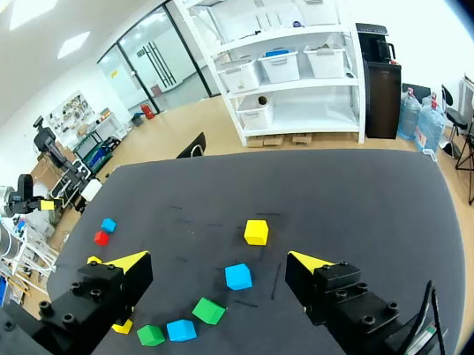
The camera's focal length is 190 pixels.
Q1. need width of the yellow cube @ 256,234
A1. 0.036 m

